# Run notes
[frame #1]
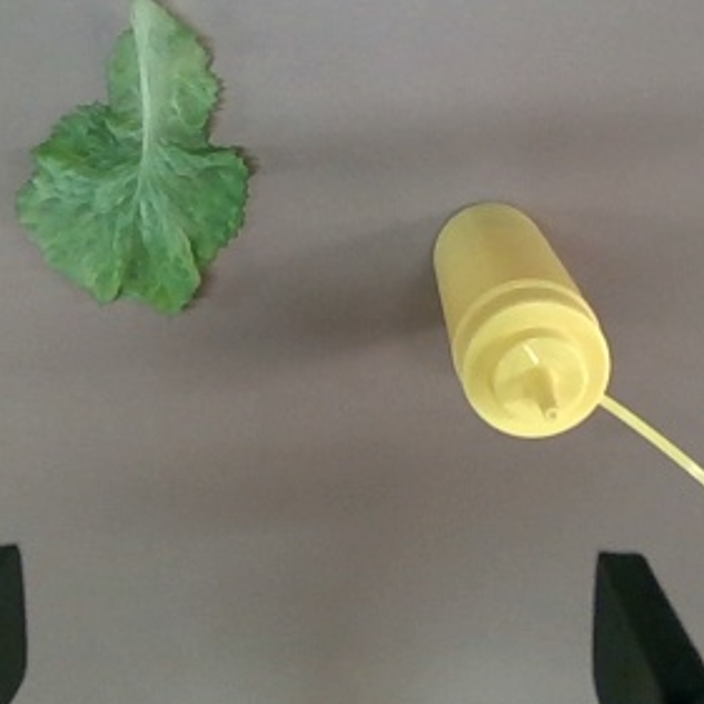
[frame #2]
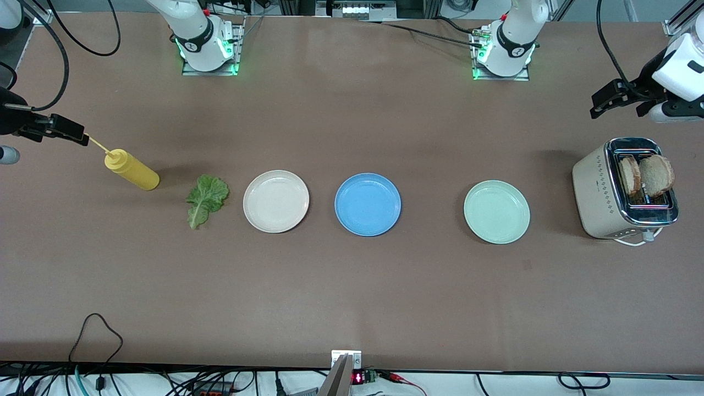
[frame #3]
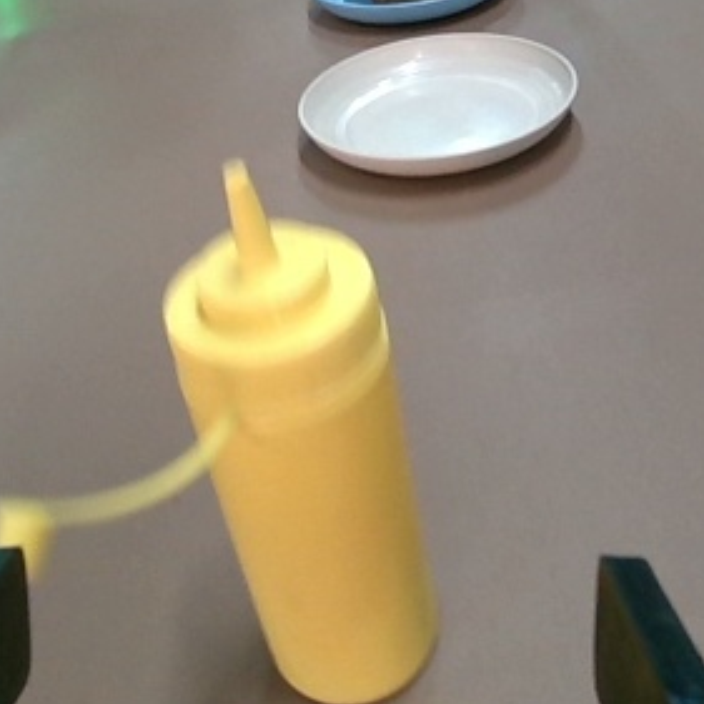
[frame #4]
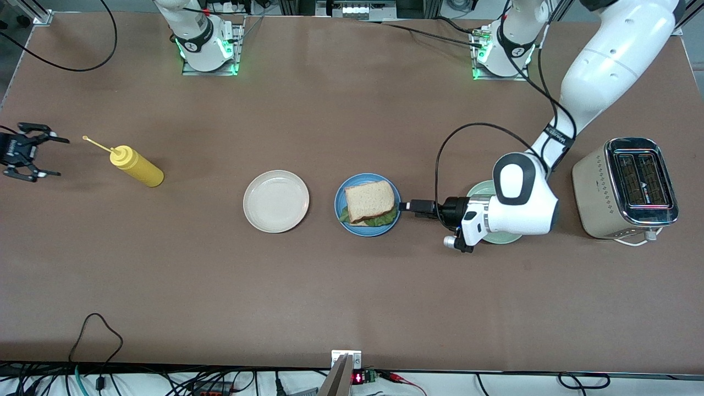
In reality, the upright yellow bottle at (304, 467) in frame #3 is fifty-one millimetres wide.
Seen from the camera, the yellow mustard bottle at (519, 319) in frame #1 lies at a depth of three hundred ninety-three millimetres.
